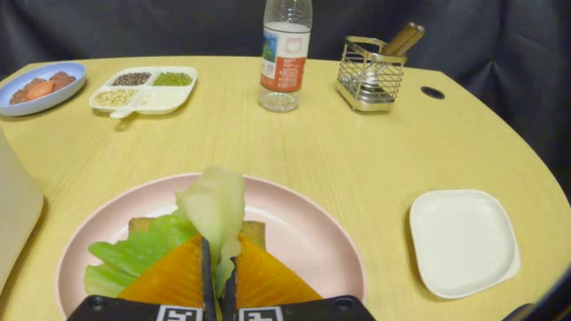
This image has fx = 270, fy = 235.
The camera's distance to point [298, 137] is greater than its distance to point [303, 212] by 13.0 cm.
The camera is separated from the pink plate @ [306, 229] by 21.3 cm.
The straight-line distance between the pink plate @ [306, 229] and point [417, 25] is 29.5 cm.
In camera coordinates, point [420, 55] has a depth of 75.9 cm.
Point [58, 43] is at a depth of 47.7 cm.
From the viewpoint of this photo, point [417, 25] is 26.6 cm away.
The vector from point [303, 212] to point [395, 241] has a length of 10.4 cm.
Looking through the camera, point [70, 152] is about 24.2 cm away.
